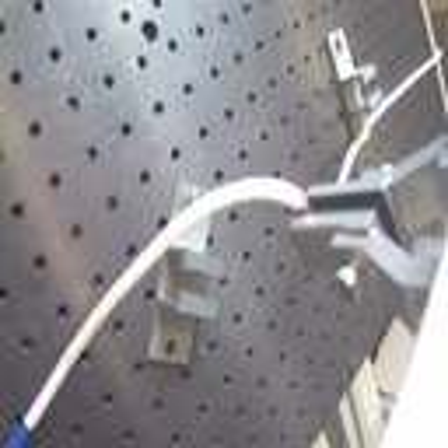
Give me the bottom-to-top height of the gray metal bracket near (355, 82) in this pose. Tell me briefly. The gray metal bracket near (355, 82) stands 29 millimeters high.
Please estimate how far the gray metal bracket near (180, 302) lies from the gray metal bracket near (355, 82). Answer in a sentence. The direct distance between the gray metal bracket near (180, 302) and the gray metal bracket near (355, 82) works out to 251 millimeters.
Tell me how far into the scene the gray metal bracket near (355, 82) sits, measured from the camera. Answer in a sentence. The gray metal bracket near (355, 82) has a depth from the camera of 342 millimeters.
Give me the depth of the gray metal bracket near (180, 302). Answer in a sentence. The gray metal bracket near (180, 302) has a depth from the camera of 203 millimeters.
